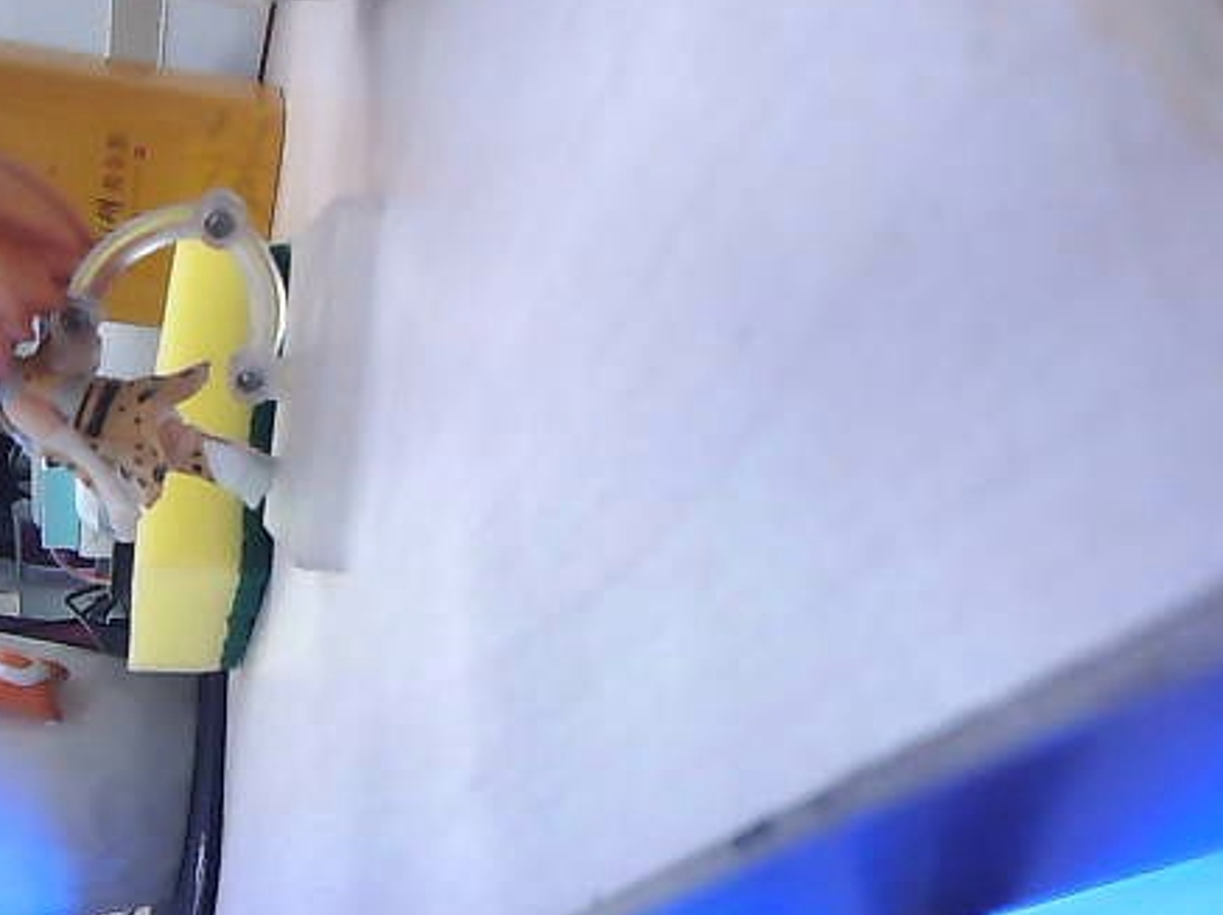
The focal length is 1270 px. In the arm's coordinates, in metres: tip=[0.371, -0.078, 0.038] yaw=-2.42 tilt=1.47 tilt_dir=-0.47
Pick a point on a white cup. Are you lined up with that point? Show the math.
White cup: pixel (57, 826)
Going straight down, the gripper lands at: (521, 872)
Gap right in the image ≈ -0.352 m
Gap up in the image ≈ 0.095 m
Image right, in the arm's axes = (cos(yaw), sin(yaw)) = (cos(-2.42), sin(-2.42)) = (-0.751, -0.661)
Image up, in the arm's axes = (-sin(yaw), cos(yaw)) = (0.661, -0.751)
Move = gap right × image right + gap up × image up = -0.352 × (-0.751, -0.661) + 0.095 × (0.661, -0.751) = (0.327, 0.161) m
Goal = tip + move = (0.371, -0.078) + (0.327, 0.161) = (0.698, 0.083) m
Distance to move = √(0.327² + 0.161²) = 0.364 m
Lined up (within 0.02 m)? 0.364 ≥ 0.02, so no
